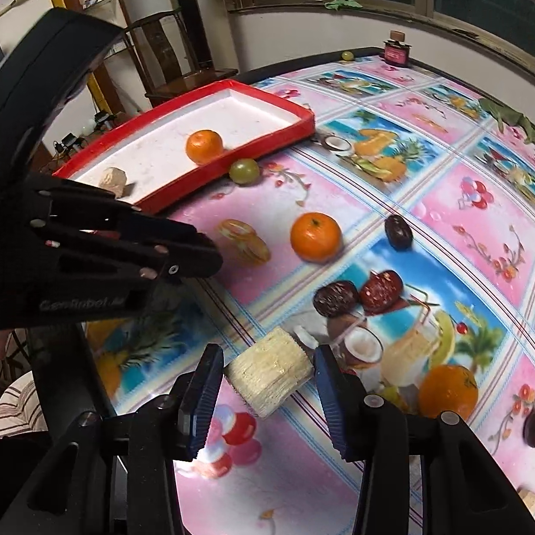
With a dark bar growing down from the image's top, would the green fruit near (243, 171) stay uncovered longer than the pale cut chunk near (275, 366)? no
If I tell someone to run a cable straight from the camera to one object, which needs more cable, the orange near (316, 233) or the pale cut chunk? the orange
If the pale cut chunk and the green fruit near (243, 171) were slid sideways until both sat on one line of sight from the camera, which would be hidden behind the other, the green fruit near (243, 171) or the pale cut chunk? the green fruit
